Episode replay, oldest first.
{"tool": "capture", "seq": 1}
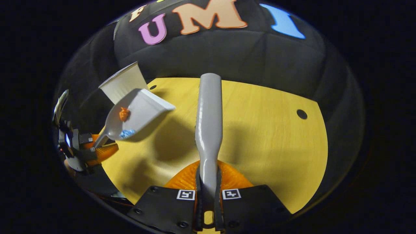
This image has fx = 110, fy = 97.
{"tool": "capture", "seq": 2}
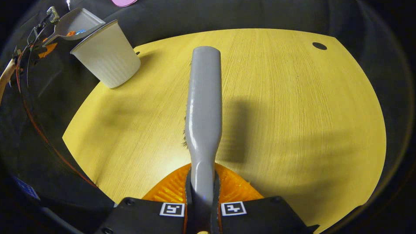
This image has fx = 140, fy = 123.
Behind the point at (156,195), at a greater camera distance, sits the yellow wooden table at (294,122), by 7.7cm.
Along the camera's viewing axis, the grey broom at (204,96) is 11.2cm out.
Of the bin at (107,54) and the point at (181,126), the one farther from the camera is the bin at (107,54).
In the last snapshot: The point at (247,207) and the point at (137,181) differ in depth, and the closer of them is the point at (247,207).
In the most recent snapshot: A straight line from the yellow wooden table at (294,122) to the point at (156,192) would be 17.2cm long.
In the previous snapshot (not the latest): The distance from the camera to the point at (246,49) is 26.2cm.
